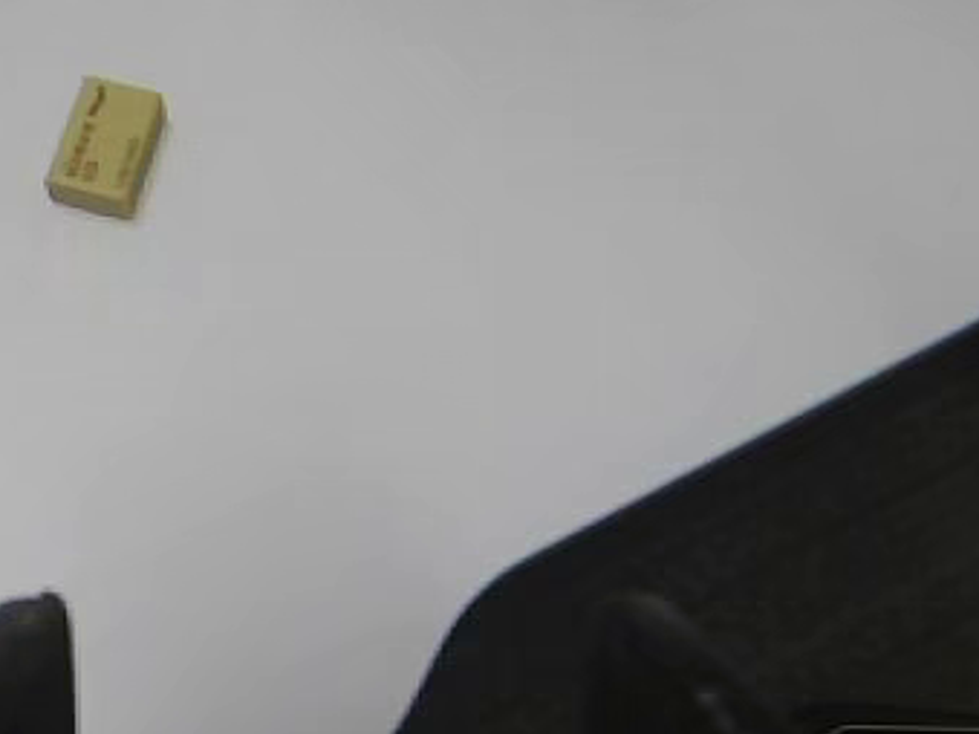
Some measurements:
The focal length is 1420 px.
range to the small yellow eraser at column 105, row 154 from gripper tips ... 24.6 centimetres
